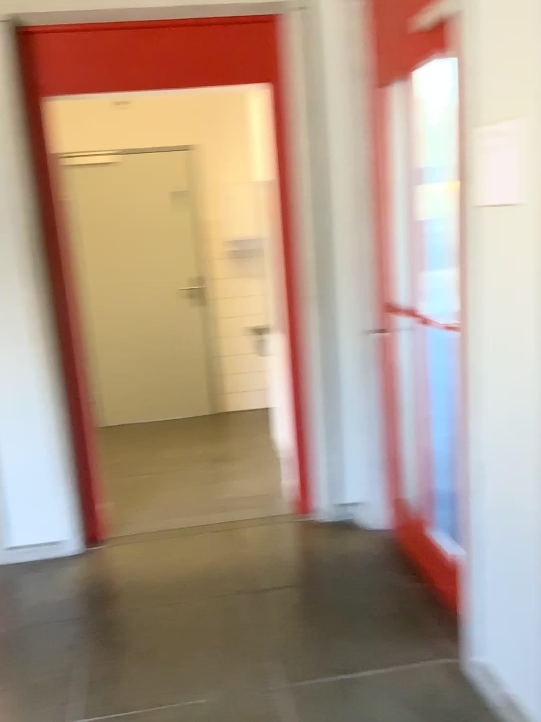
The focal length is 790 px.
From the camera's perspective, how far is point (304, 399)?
389 centimetres

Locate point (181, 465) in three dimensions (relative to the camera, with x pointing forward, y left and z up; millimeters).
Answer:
(4975, 563, -664)

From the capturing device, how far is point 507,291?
2154mm

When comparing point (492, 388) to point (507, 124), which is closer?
point (507, 124)

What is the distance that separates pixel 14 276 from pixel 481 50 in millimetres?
2250

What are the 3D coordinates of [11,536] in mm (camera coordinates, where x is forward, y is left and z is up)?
(3732, 1236, -835)

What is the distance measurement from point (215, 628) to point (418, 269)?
1.62 m

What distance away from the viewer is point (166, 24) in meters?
3.53

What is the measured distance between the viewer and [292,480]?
161 inches

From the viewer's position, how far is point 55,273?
3598 millimetres

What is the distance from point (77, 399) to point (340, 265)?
1390 millimetres

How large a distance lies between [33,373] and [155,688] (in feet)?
5.28

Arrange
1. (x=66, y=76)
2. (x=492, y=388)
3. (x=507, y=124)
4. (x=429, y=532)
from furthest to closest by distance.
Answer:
1. (x=66, y=76)
2. (x=429, y=532)
3. (x=492, y=388)
4. (x=507, y=124)

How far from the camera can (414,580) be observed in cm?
323

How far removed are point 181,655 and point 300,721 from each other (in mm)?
592

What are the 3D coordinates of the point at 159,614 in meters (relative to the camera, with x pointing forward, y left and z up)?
(3.10, 0.44, -1.01)

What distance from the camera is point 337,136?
3.61m

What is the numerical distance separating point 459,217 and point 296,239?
1.51 metres

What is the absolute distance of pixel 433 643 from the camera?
2.74m

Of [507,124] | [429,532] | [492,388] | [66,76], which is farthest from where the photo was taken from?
[66,76]

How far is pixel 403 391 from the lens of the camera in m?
3.44

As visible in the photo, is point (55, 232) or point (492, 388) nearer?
point (492, 388)
